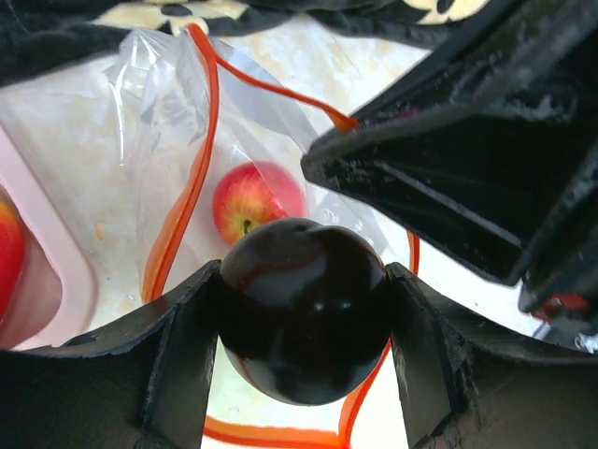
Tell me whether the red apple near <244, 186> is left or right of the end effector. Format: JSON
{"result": "left"}
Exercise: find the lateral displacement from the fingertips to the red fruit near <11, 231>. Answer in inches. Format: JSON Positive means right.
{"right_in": -7.4}
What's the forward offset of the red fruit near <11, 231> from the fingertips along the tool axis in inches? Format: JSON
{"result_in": 2.4}
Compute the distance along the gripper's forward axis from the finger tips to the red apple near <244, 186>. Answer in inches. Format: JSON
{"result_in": 4.9}
